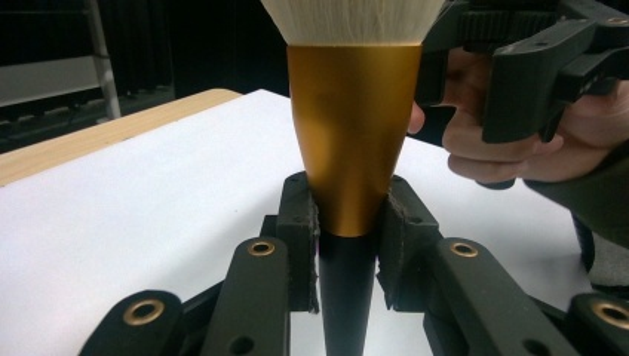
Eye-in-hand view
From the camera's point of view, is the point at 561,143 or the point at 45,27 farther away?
The point at 45,27.
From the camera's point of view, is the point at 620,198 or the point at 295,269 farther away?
The point at 620,198.
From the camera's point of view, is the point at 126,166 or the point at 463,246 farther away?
The point at 126,166.
